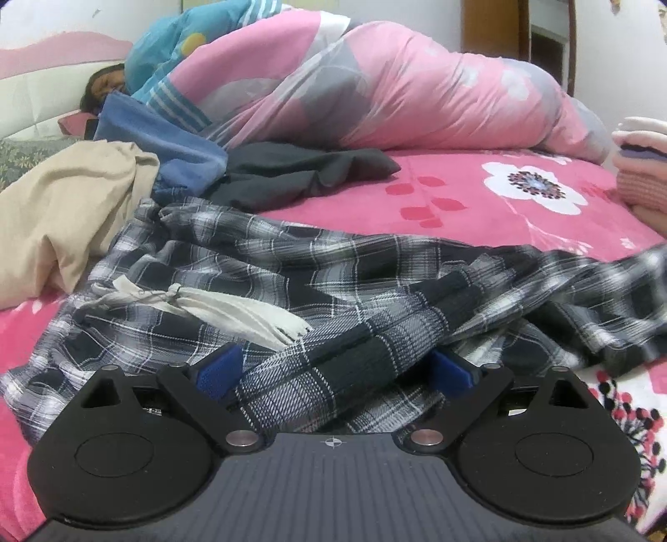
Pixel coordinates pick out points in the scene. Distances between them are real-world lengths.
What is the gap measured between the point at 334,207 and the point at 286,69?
1.068 ft

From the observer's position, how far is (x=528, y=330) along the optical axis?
0.155m

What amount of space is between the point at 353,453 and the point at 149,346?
0.150m

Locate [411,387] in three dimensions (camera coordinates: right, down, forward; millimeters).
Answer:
(34, 50, 131)

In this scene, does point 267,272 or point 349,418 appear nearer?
point 349,418

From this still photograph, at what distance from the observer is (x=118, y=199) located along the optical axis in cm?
27.1

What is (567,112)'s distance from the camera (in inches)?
26.53

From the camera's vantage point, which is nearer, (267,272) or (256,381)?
(256,381)

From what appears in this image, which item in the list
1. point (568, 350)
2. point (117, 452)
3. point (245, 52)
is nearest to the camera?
point (117, 452)

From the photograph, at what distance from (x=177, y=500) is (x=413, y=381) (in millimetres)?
112

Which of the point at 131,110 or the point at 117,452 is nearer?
the point at 117,452

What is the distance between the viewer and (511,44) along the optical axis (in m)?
1.749

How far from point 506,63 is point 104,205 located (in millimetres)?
935

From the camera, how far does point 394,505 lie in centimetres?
4.4

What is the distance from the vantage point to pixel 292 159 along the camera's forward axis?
1.496ft

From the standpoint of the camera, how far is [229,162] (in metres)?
0.477

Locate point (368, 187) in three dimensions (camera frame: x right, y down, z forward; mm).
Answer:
(47, -125, 437)

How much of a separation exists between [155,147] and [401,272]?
374 mm

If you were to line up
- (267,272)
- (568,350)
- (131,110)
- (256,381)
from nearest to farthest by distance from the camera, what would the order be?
1. (256,381)
2. (568,350)
3. (267,272)
4. (131,110)

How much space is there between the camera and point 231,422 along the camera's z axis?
67 millimetres

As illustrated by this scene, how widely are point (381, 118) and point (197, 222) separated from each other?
423 millimetres

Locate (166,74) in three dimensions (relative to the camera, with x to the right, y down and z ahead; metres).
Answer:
(-0.343, -0.406, 0.470)

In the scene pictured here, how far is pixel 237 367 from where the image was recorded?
0.125 m
